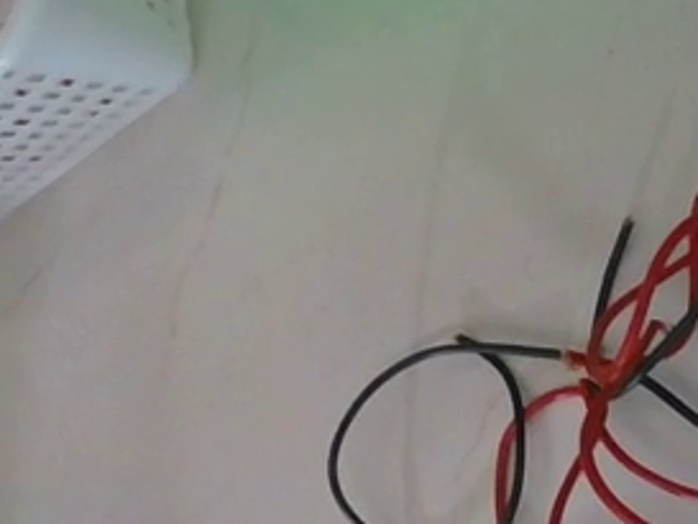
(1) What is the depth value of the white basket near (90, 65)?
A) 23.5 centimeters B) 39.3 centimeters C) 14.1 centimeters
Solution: B
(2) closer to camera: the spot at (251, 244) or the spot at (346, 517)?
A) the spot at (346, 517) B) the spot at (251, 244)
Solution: A
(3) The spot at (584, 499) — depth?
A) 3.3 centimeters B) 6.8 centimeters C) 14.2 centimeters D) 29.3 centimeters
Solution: D
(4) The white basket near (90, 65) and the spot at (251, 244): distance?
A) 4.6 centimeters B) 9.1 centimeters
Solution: B
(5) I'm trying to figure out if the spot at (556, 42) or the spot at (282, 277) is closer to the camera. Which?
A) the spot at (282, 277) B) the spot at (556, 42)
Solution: B
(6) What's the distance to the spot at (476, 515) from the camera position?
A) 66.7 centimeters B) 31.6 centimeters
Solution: B
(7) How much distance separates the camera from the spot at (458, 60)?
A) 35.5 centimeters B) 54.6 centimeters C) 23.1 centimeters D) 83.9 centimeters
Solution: A
